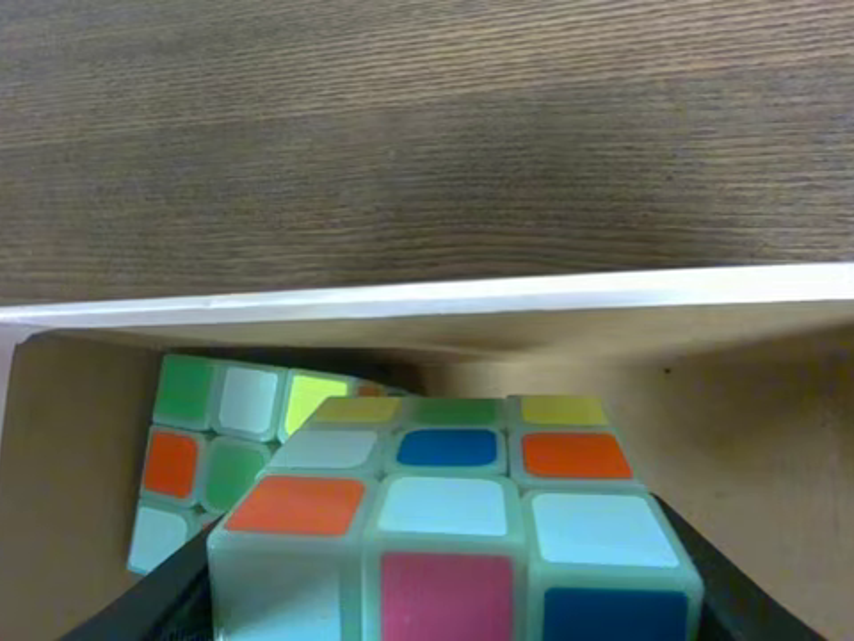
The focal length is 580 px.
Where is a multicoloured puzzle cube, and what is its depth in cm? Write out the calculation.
Location: (504, 533)
Opposite edges: (225, 519), (664, 519)
Size in the image = 664 − 225 = 439 px
Real size ≈ 5.5 cm
Distance from the camera = focal length × real size / size in the image = 580 × 5.5 / 439 = 7.3 cm
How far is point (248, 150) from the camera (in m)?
0.229
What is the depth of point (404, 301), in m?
0.091
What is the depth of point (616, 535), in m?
0.068
